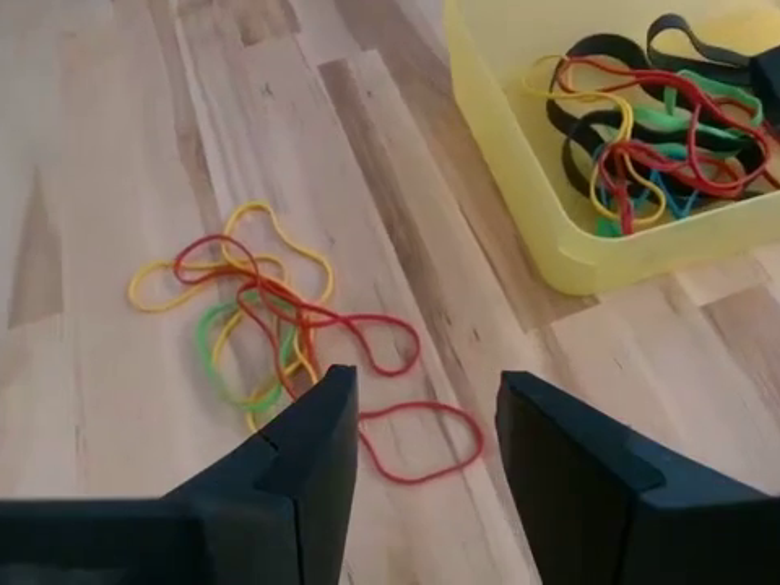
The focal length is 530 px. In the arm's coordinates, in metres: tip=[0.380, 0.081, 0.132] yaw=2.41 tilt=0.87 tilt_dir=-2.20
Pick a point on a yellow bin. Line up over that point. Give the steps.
Yellow bin: at (501, 31)
Going straight down, the gripper lands at: (446, 487)
Error right in the image ≈ 0.048 m
Error up in the image ≈ 0.255 m
Image right, in the arm's axes = (cos(yaw), sin(yaw)) = (cos(2.41), sin(2.41)) = (-0.744, 0.668)
Image up, in the arm's axes = (-sin(yaw), cos(yaw)) = (-0.668, -0.744)
Move = error right · image right + error up · image up = 0.048 · (-0.744, 0.668) + 0.255 · (-0.668, -0.744) = (-0.206, -0.158) m
Target = tip + move = (0.380, 0.081) + (-0.206, -0.158) = (0.174, -0.077) m
Distance to move = √((-0.206)² + (-0.158)²) = 0.260 m
Lined up before moving (within 0.02 m)? 0.260 ≥ 0.02, so no
